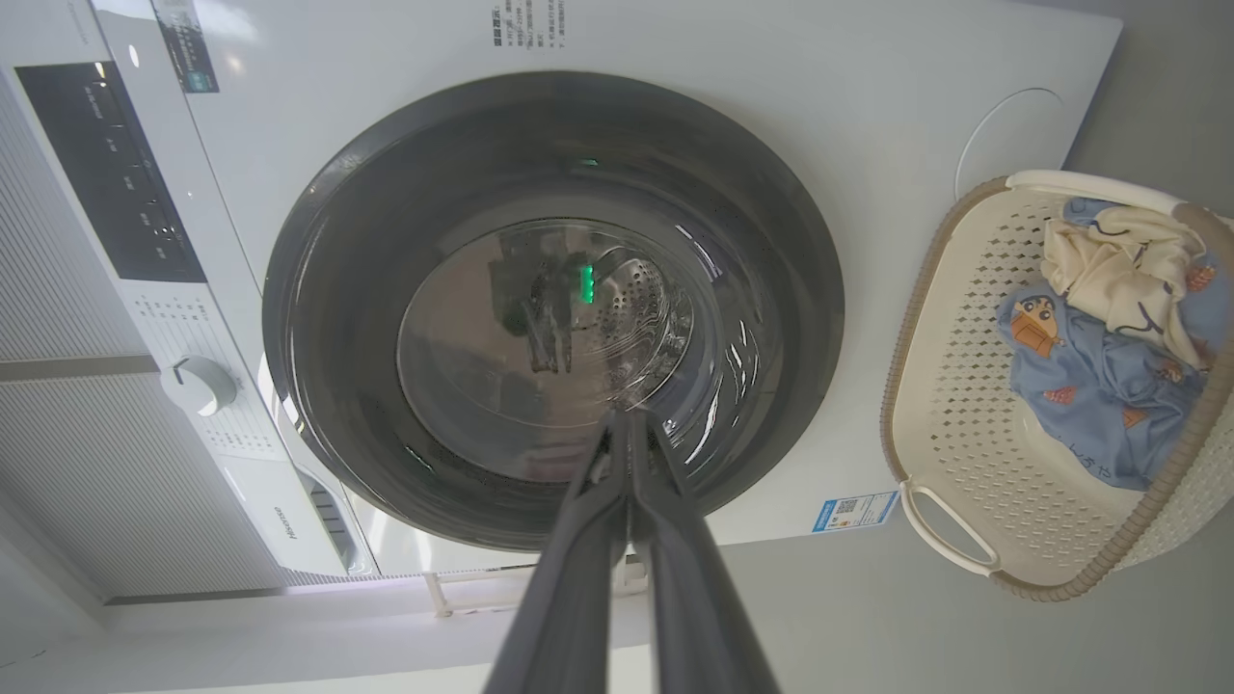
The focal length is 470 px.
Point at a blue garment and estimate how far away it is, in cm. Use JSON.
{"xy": [1107, 388], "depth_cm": 32.5}
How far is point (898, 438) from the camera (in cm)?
48.2
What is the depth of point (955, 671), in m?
0.569
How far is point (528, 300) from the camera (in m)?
0.429
